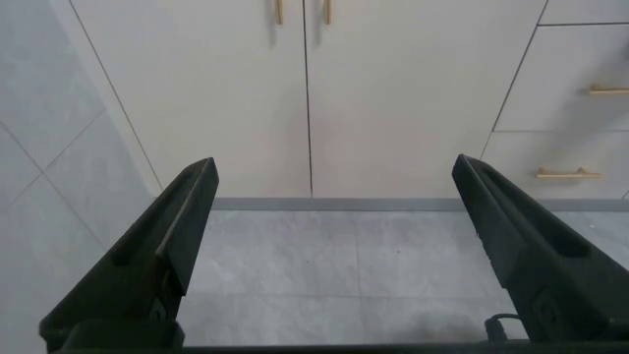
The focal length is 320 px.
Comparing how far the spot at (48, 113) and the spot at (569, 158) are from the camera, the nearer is the spot at (48, 113).
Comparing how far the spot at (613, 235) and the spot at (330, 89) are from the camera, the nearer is the spot at (330, 89).
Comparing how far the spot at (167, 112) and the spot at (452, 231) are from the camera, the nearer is the spot at (167, 112).
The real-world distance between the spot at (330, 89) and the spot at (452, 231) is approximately 58.3 cm.
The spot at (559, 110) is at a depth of 69.8 cm.
